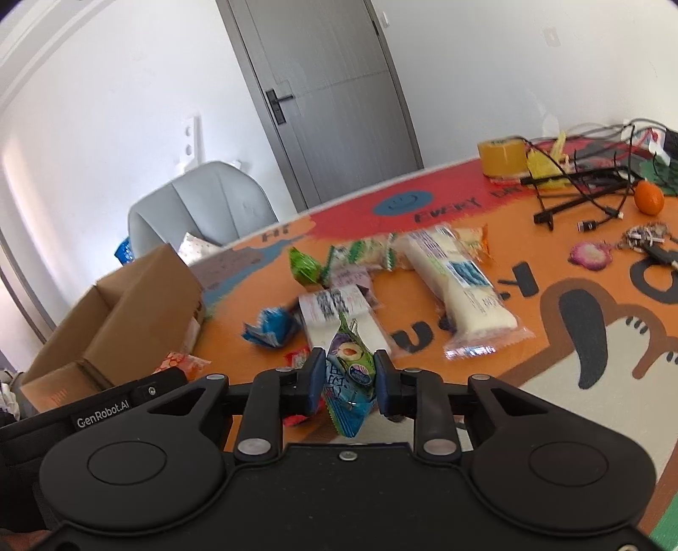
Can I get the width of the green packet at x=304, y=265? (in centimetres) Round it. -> 3 cm
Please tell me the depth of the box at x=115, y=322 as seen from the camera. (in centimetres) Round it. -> 22 cm
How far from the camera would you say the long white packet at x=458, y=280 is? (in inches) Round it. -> 8 in
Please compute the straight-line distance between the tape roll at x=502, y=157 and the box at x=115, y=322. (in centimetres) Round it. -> 54 cm
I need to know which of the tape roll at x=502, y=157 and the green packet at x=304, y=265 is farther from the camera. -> the tape roll
